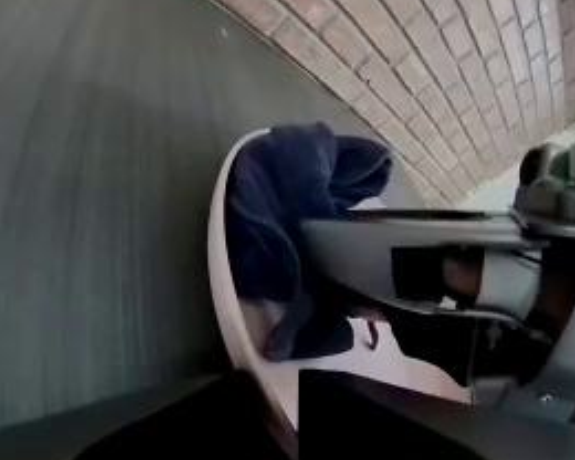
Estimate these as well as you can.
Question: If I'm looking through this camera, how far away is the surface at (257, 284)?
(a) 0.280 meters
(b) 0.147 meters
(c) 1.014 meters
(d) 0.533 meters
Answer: b

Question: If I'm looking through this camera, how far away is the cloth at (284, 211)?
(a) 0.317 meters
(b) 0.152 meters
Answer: b

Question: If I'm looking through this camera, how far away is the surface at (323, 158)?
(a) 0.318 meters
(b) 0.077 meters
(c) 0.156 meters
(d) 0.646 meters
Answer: c

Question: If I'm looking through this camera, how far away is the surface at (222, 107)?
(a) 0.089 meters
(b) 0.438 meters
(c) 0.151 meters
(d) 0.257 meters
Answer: d

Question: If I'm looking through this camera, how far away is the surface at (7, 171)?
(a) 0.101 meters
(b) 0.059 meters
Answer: a

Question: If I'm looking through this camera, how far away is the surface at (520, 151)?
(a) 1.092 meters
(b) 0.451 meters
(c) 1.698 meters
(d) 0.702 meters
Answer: a

